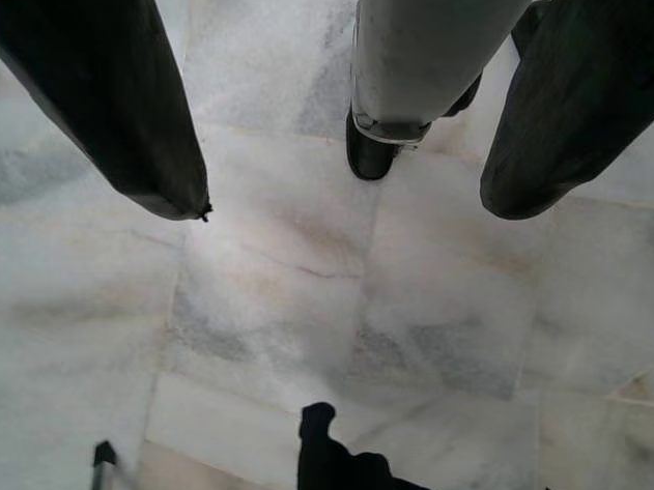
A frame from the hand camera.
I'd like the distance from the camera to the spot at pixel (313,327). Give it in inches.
24.5 inches
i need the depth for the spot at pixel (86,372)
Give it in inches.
24.6 inches
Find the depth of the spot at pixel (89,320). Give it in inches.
24.6 inches
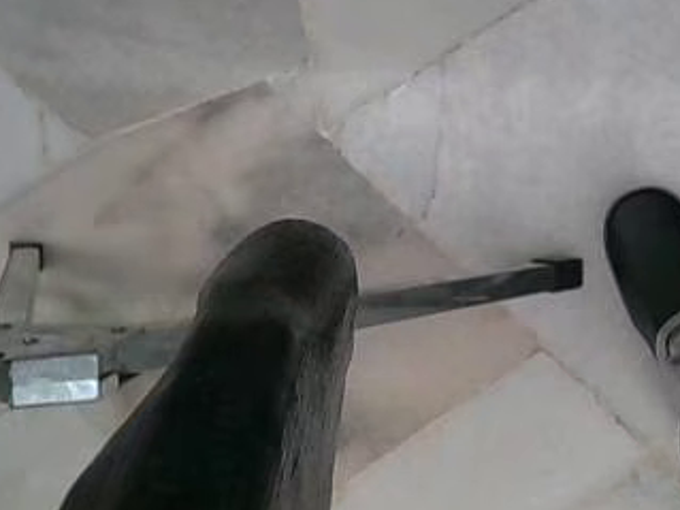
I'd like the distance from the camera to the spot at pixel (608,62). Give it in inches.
23.0 inches
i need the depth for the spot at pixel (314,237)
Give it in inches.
3.9 inches
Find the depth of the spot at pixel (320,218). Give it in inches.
26.1 inches
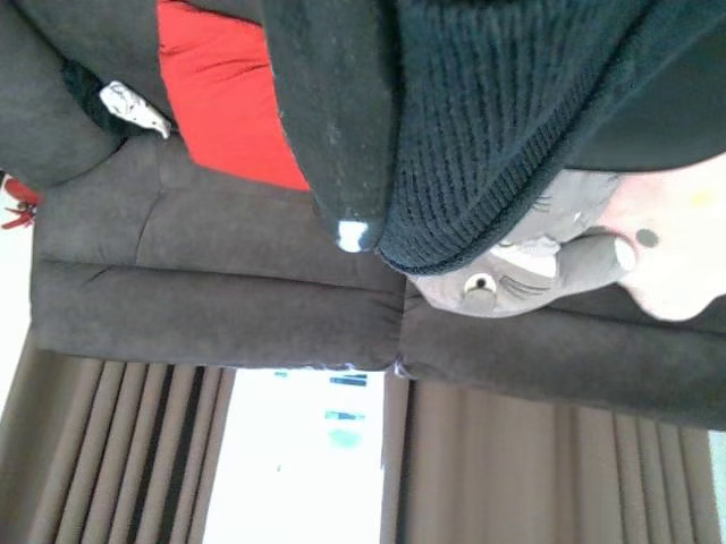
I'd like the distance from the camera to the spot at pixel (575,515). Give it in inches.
45.3 inches
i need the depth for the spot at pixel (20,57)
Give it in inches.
29.6 inches
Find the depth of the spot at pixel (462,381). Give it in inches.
43.0 inches
